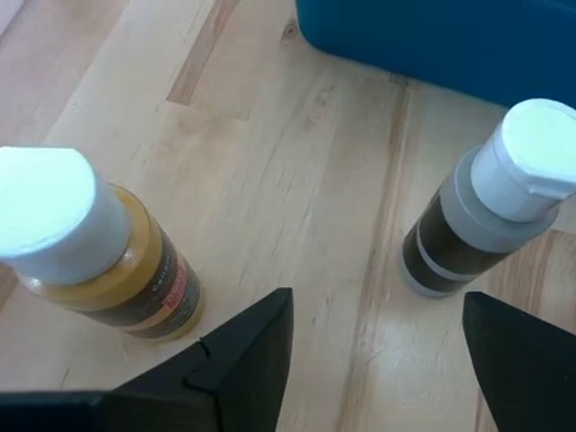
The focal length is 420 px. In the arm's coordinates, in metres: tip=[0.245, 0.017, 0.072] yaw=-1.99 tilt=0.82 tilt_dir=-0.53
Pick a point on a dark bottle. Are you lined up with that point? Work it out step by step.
Dark bottle: pixel (499, 196)
Going straight down, the gripper lands at: (347, 357)
Error right in the image: about 0.029 m
Error up in the image: about 0.025 m
Image right, in the arm's axes = (cos(yaw), sin(yaw)) = (cos(-1.99), sin(-1.99)) = (-0.407, -0.913)
Image up, in the arm's axes = (-sin(yaw), cos(yaw)) = (0.913, -0.407)
Move = error right * image right + error up * image up = 0.029 * (-0.407, -0.913) + 0.025 * (0.913, -0.407) = (0.011, -0.037) m
New position = tip + move = (0.245, 0.017) + (0.011, -0.037) = (0.256, -0.020) m
Length of the move = sqrt(0.011^2 + (-0.037)^2) = 0.039 m
Lined up (within 0.02 m)? 0.039 >= 0.02, so no
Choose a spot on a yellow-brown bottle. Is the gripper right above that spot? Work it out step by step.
Yellow-brown bottle: pixel (73, 251)
Going straight down, the gripper lands at: (347, 357)
Error right in the image: about -0.069 m
Error up in the image: about 0.003 m
Image right, in the arm's axes = (cos(yaw), sin(yaw)) = (cos(-1.99), sin(-1.99)) = (-0.407, -0.913)
Image up, in the arm's axes = (-sin(yaw), cos(yaw)) = (0.913, -0.407)
Move = error right * image right + error up * image up = -0.069 * (-0.407, -0.913) + 0.003 * (0.913, -0.407) = (0.031, 0.062) m
New position = tip + move = (0.245, 0.017) + (0.031, 0.062) = (0.276, 0.079) m
Length of the move = sqrt(0.031^2 + 0.062^2) = 0.069 m
Lined up (within 0.02 m)? 0.069 >= 0.02, so no
